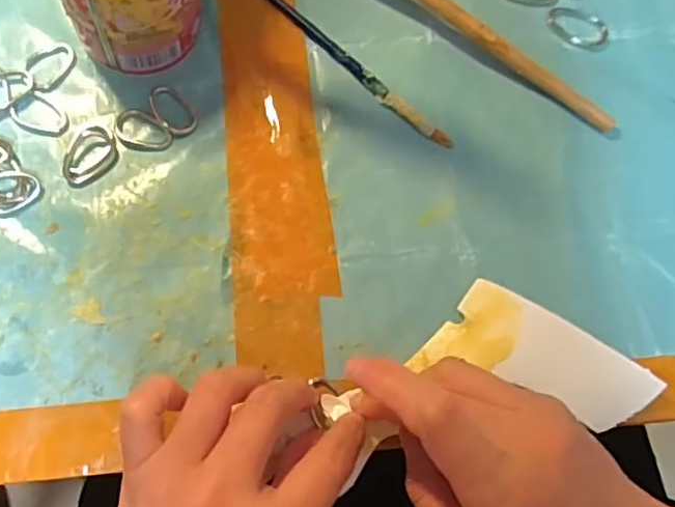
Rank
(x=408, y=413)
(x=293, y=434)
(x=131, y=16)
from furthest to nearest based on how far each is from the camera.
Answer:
(x=293, y=434) → (x=131, y=16) → (x=408, y=413)

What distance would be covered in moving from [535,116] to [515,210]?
0.052 metres

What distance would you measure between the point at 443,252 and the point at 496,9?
0.467ft

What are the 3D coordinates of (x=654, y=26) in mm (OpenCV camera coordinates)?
(174, -126, 369)

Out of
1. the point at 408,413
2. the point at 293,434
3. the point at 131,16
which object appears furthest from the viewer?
the point at 293,434

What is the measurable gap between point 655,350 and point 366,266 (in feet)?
0.504

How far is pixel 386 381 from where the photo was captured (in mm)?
232

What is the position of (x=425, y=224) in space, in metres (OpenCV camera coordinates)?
(0.044, -0.015, 0.324)

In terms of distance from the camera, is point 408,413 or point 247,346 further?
point 247,346

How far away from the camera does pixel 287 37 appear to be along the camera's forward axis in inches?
12.96

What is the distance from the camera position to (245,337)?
29.8 cm

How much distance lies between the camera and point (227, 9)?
325mm

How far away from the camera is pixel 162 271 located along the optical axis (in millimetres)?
296

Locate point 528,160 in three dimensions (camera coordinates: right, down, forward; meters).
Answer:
(0.099, -0.049, 0.342)

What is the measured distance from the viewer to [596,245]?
0.340 metres

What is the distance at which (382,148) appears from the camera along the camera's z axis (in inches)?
12.95

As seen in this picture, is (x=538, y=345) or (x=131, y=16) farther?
(x=538, y=345)

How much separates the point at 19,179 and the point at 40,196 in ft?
0.045

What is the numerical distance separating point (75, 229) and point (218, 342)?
8.8cm

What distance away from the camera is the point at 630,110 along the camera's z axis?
0.357m

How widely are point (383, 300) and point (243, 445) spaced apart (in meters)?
0.111

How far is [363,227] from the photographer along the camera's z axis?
0.319 m
